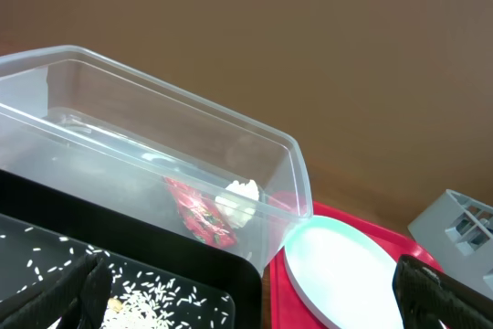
- fingertip offset to the red tray at (289, 309): 1.5 in right, 7.6 in down and 5.3 in forward
- the plate at (340, 266) L-R distance from jaws: 4.4 in right
- camera range to the plate at (340, 266): 15.0 in
